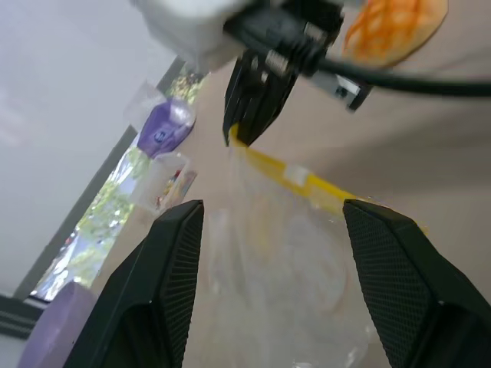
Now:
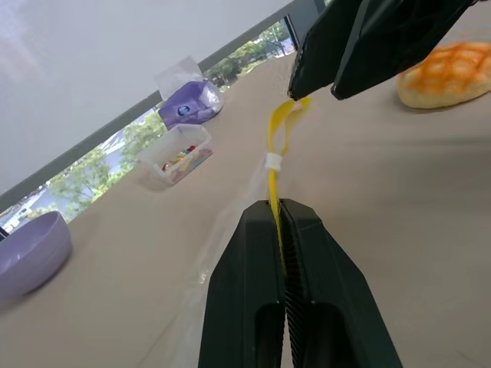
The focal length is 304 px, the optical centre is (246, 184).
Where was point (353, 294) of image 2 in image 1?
on the gripper
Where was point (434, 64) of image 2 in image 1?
[371, 21]
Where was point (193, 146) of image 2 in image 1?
[178, 171]
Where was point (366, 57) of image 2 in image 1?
moved
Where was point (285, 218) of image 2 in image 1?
on the gripper
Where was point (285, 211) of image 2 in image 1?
on the gripper
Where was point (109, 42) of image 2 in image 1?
[76, 87]
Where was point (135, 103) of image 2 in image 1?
[123, 134]
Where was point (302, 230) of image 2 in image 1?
on the gripper
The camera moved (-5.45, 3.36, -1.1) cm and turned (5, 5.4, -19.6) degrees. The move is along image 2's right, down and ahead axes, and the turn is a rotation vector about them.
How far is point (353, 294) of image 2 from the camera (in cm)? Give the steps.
Same point in image 1: it moves with the camera, so can't triangulate
Estimated depth ~ 6.0 cm
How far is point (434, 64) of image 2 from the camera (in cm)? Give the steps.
Same point in image 1: (371, 21)
Lens distortion: small
Without the rotation = (371, 21) rotated by (-5, -5.4, 19.6) degrees = (375, 101)
Parallax in x = 375 - 434 = -59 px
Pixels from centre = 375 - 246 = 129 px
Depth = (focal length * move right - pixels from centre * move ahead) / parallax = (304 * (-5.45) - 129 * (-1.1)) / (-59) = (-1656.8 - (-141.9)) / (-59) = -1514.9 / (-59) = 25.7 cm
